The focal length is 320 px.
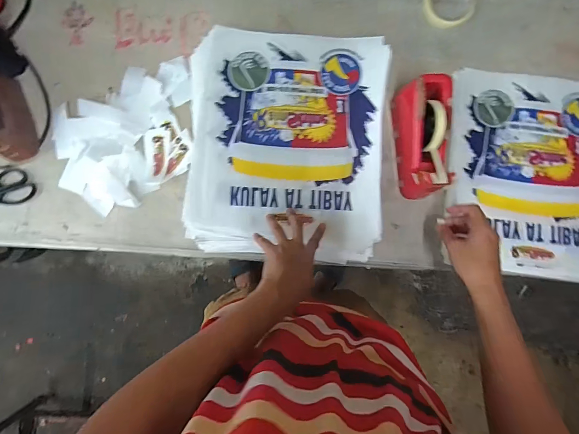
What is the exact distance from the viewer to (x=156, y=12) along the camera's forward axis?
620mm

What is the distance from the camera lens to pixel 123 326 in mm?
1398

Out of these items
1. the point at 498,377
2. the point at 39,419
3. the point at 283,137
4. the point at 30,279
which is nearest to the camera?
the point at 498,377

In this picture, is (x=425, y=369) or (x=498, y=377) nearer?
(x=498, y=377)

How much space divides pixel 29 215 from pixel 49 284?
104.0 cm

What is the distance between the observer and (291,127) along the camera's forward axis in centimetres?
58.4

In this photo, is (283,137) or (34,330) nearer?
(283,137)

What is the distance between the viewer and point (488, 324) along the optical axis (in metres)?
0.443

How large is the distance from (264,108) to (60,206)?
0.436m

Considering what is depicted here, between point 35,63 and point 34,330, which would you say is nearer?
point 35,63

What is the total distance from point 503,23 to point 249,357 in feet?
2.501

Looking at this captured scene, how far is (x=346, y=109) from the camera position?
0.590 metres

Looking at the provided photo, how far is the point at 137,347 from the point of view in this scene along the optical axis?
1372mm

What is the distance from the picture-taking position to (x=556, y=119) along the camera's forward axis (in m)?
0.638

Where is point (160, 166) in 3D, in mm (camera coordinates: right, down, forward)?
(-249, -98, 610)

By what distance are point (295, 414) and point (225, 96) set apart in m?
0.507

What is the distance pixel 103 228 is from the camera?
24.36 inches

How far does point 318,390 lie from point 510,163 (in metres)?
0.576

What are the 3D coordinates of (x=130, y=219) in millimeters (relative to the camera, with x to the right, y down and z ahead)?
(-309, 4, 615)

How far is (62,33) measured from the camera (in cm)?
60.6

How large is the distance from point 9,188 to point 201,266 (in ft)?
2.795

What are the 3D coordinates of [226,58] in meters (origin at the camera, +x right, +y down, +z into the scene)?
(-0.118, -0.293, 0.581)

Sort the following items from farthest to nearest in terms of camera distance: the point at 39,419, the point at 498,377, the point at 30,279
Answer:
the point at 30,279
the point at 39,419
the point at 498,377
